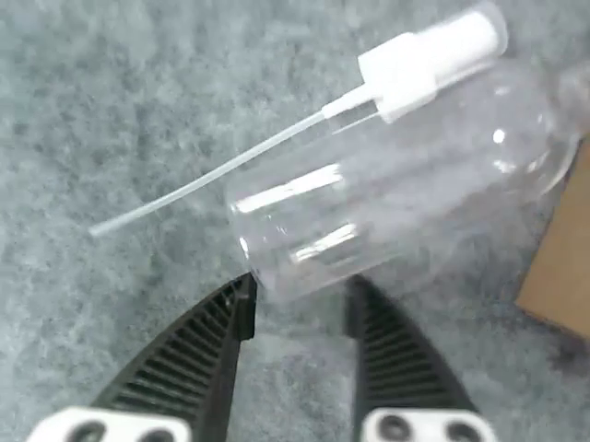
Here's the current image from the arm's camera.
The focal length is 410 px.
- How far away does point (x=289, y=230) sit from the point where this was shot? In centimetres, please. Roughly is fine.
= 14
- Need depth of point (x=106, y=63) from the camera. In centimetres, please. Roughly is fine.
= 17
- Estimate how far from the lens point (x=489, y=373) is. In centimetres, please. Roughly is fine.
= 15
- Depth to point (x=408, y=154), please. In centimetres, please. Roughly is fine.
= 15
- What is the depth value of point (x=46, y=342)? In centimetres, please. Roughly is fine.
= 17
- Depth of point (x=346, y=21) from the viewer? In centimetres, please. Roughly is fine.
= 16
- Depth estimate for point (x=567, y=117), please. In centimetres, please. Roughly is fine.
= 14
